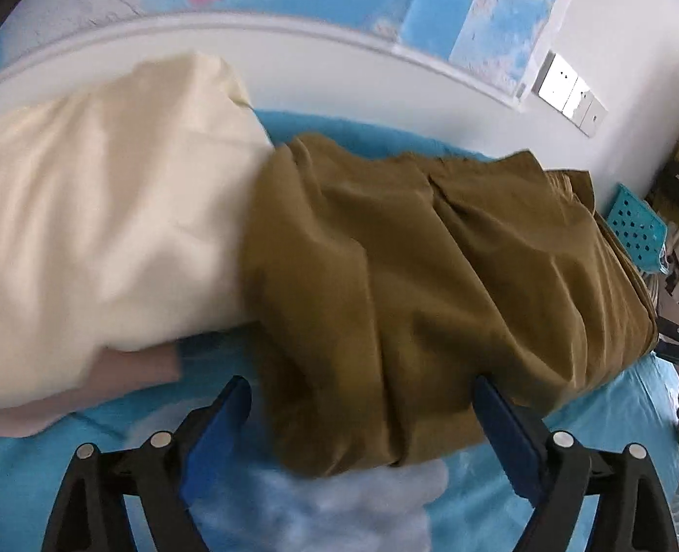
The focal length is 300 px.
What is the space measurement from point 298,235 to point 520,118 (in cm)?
46.5

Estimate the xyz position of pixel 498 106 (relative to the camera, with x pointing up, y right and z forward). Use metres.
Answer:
(0.256, 0.230, 0.352)

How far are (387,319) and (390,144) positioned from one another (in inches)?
11.57

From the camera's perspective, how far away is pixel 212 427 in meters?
0.076

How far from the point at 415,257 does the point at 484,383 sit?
5.5 cm

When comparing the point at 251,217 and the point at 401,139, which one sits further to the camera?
the point at 401,139

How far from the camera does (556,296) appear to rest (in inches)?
4.27

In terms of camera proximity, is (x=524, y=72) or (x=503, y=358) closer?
(x=503, y=358)

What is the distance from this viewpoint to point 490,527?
0.111 meters

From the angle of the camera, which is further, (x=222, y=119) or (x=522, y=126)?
(x=522, y=126)

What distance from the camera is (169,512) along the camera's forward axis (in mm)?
39

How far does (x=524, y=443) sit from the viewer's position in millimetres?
62

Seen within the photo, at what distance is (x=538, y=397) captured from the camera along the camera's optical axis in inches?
3.82

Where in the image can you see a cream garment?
(89,229)

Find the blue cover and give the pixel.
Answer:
[358, 521]

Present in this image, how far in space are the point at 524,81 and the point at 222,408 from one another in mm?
517

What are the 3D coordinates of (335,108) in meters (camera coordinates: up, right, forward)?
(0.191, -0.007, 0.307)

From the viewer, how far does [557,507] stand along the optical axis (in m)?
0.035

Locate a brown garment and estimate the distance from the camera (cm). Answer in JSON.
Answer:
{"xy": [407, 263], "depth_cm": 11.8}

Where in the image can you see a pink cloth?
(129, 375)

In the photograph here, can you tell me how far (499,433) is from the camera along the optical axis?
0.077 metres
